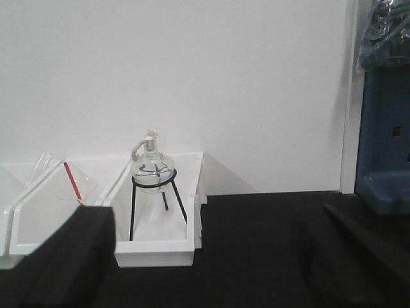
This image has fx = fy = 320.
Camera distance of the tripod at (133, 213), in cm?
56.1 cm
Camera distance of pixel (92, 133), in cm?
67.3 cm
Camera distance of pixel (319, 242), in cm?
8.9 cm
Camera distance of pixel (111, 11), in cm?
57.4 cm
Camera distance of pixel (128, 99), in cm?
63.7 cm
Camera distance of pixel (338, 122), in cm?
62.1 cm
